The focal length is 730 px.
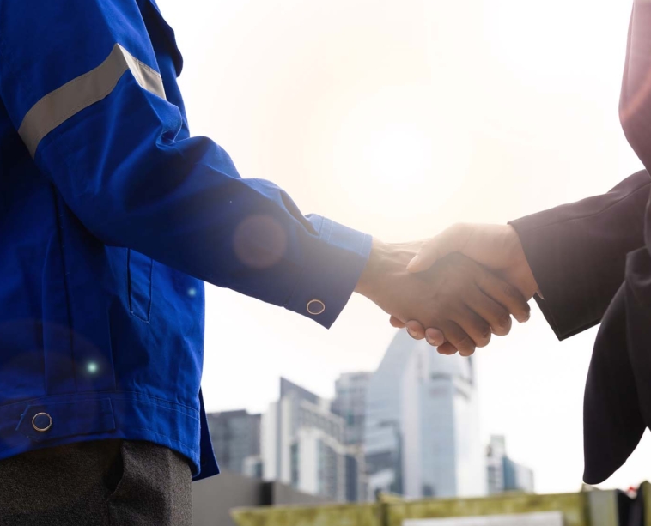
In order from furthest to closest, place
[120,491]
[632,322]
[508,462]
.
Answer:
[508,462] > [120,491] > [632,322]

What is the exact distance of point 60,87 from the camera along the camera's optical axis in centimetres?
104

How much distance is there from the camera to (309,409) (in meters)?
51.4

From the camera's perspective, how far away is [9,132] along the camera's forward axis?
1.08 m

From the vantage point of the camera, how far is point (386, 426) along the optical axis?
51534 mm

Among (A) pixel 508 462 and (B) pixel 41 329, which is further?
(A) pixel 508 462

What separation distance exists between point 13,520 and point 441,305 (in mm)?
1072

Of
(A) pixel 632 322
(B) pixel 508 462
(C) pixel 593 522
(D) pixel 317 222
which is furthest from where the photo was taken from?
(B) pixel 508 462

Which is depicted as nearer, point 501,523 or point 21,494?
point 21,494

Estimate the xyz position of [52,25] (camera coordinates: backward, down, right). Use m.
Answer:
(-1.05, -0.34, -0.39)

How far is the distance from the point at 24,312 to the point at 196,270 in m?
0.25

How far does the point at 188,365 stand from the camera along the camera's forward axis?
110 centimetres

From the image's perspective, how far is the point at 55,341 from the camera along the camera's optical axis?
37.0 inches

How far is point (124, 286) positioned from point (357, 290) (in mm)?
523

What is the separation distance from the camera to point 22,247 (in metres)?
1.00

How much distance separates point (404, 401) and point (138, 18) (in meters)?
49.0

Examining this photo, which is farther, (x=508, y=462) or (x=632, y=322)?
(x=508, y=462)

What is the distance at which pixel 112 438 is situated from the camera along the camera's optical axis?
96 cm

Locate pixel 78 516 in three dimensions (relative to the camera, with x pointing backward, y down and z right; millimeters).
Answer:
(-931, 319, -311)

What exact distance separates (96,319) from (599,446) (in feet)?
2.17

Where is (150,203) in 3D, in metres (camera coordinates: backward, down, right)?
(-1.06, -0.09, -0.25)

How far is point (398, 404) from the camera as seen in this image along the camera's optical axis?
49743 millimetres

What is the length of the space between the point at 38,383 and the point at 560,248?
92cm
